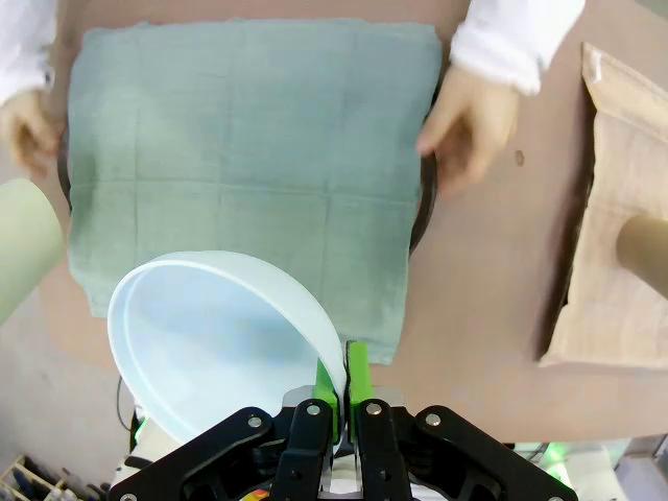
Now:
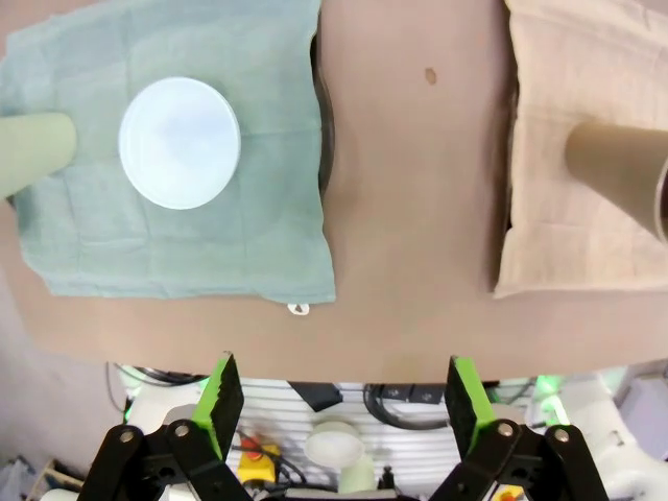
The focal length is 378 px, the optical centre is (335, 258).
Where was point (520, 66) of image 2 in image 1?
[597, 160]
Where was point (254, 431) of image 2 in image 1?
hidden
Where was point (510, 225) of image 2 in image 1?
[566, 302]
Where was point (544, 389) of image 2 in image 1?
[551, 457]
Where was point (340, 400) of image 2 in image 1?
hidden
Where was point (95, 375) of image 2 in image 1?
[86, 383]
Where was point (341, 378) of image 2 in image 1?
hidden
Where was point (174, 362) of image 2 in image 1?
hidden
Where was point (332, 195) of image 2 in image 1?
[416, 257]
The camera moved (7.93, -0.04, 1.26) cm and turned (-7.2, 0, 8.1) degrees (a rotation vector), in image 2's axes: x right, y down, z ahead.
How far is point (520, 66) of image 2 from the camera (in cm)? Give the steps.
Match in image 1: (597, 160)
Lens distortion: too large to triangulate
Estimated depth ≈ 27.5 cm
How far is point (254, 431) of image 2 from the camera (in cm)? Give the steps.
Match in image 1: hidden, so can't triangulate
Estimated depth ≈ 71.7 cm
